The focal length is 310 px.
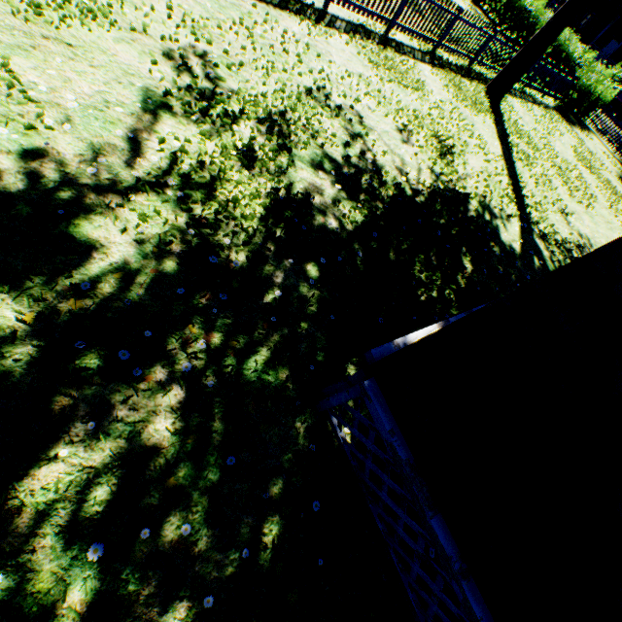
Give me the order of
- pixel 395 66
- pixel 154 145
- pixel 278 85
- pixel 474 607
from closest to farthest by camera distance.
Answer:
pixel 474 607
pixel 154 145
pixel 278 85
pixel 395 66

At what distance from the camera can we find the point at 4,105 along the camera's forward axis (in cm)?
326

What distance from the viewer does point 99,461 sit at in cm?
237

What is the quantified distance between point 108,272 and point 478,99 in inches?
538

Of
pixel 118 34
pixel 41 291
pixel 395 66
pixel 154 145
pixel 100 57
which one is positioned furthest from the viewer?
pixel 395 66

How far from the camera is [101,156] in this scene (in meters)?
3.53

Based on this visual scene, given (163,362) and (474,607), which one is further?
(163,362)

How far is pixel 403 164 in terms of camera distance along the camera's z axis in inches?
261

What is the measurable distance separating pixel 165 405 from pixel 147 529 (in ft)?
2.92

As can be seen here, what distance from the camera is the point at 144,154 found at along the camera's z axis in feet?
12.5

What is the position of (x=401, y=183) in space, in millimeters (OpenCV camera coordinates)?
(1785, -2511, 6109)

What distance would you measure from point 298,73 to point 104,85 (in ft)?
12.6

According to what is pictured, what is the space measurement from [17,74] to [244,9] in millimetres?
5202

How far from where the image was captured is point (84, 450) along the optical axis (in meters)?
2.36

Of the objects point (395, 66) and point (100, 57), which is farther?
point (395, 66)

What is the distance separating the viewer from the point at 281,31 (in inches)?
271

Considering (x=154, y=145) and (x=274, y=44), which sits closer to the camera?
(x=154, y=145)

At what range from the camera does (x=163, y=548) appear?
2.31m

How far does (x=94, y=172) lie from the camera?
341 cm

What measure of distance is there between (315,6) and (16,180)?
30.7ft

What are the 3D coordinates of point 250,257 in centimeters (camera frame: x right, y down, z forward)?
(-75, -66, 382)

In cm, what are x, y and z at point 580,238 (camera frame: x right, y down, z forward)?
(829, -223, 956)

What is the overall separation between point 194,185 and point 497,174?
8468 millimetres
